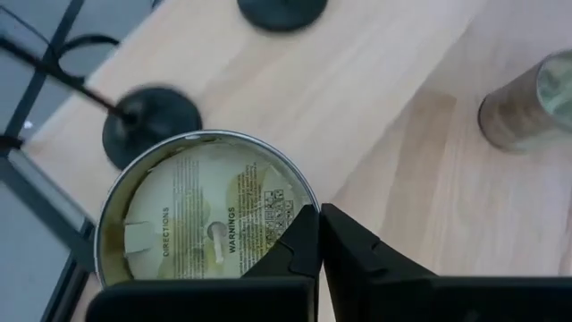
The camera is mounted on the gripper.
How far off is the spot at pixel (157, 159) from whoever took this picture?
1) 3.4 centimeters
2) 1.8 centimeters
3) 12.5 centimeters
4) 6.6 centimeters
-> 3
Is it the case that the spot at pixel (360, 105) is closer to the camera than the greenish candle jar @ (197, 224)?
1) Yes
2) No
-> 2
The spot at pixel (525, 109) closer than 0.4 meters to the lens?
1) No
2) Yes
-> 2
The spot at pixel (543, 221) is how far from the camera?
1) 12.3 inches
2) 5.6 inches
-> 1
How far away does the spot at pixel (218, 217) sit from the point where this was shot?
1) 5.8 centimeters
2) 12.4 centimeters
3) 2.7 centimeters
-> 2
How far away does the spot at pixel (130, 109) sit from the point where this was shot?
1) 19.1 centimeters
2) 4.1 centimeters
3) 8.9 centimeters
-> 1
